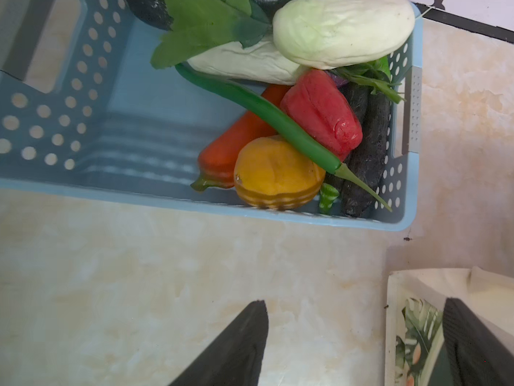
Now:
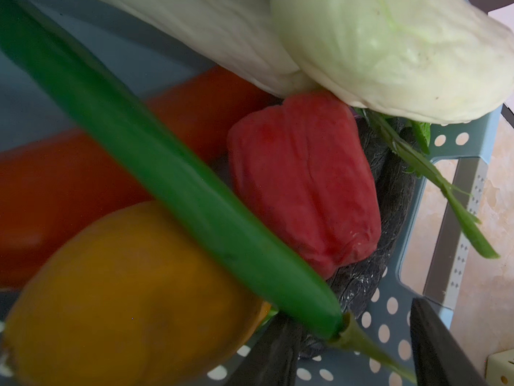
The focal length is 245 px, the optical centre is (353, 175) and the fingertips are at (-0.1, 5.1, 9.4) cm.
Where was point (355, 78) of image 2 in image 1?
[311, 53]
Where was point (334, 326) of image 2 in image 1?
[335, 168]
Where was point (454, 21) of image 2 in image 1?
[342, 10]
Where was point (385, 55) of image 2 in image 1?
[316, 39]
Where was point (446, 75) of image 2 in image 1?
[349, 33]
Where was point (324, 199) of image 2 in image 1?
[320, 110]
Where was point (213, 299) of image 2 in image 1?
[291, 157]
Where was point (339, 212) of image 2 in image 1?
[327, 113]
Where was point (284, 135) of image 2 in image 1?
[298, 93]
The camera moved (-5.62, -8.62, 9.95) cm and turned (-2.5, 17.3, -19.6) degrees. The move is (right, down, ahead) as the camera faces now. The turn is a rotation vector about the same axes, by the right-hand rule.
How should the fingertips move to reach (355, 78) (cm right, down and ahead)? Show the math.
Match in image 1: (311, 53)
Lens distortion: small, but non-square pixels can throw off triangulation
Depth by eye ~ 7.9 cm
Right of the camera ~ 0.1 cm
Down from the camera ~ -2.9 cm
Offset = (right, down, depth) - fingertips = (0.1, -2.9, 7.9) - (-0.1, 5.1, 9.4) = (0.2, -8.0, -1.5) cm
Between the fingers? no
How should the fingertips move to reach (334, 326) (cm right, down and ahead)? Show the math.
Match in image 1: (335, 168)
Lens distortion: small
Without the rotation = (335, 168) rotated by (2.5, -17.3, 19.6) degrees = (264, 137)
Shift in y = 137 - 326 = -189 px
Pixels from centre = 137 - 175 = -38 px
Depth = (focal length * move down - pixels from centre * move ahead) / shift = (245 * (-8.62) - (-38) * 9.95) / (-189) = (-2111.9 - (-378.1)) / (-189) = -1733.8 / (-189) = 9.2 cm
Right of the camera ~ -0.7 cm
Down from the camera ~ 5.3 cm
Offset = (right, down, depth) - fingertips = (-0.7, 5.3, 9.2) - (-0.1, 5.1, 9.4) = (-0.6, 0.2, -0.2) cm
Between the fingers? yes
